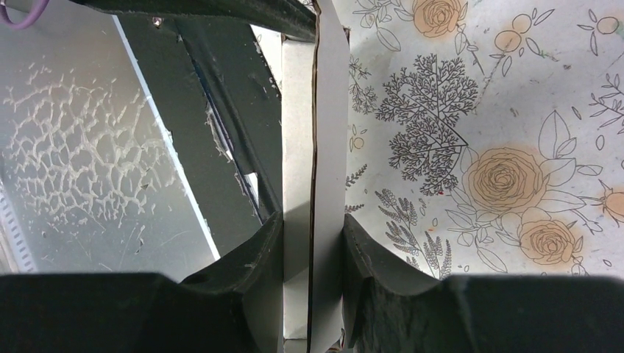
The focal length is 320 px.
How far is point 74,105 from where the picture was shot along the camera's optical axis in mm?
351

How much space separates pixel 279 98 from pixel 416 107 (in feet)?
0.33

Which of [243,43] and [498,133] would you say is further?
[243,43]

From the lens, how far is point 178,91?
0.914 ft

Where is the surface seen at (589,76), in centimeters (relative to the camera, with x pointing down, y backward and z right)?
(-5.3, -16.1, 14.0)

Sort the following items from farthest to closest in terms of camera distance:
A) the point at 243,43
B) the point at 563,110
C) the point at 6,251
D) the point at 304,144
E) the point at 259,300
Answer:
1. the point at 6,251
2. the point at 243,43
3. the point at 563,110
4. the point at 304,144
5. the point at 259,300

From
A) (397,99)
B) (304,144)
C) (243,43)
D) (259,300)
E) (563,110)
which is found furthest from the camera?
(243,43)

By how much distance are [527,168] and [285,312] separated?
15.4 cm

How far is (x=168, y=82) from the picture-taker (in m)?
0.28

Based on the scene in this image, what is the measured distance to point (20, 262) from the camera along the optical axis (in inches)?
18.43

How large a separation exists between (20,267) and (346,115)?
1.935ft

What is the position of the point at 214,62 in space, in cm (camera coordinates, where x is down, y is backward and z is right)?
(-9.7, -26.1, -8.3)

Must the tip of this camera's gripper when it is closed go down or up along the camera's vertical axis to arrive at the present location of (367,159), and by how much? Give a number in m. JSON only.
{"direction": "up", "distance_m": 0.033}

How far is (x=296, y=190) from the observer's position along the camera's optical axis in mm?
126

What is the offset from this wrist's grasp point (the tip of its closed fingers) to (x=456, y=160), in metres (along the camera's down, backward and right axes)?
(-0.030, -0.044, 0.087)

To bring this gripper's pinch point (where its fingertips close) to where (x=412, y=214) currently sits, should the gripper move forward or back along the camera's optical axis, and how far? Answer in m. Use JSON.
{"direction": "forward", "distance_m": 0.061}

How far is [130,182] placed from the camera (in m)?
0.33

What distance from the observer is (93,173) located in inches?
13.95

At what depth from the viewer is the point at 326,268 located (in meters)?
0.12

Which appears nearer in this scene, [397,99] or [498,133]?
[498,133]

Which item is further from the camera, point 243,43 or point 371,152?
point 243,43

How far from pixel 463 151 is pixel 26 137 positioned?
511 mm

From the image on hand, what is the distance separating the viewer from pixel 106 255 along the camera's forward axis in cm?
36.7

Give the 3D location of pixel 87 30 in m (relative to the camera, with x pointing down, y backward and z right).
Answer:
(-0.154, -0.323, -0.234)

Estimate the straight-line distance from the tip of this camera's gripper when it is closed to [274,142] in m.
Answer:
0.11

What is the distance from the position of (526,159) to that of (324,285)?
0.14 m

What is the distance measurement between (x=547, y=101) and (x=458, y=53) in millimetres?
55
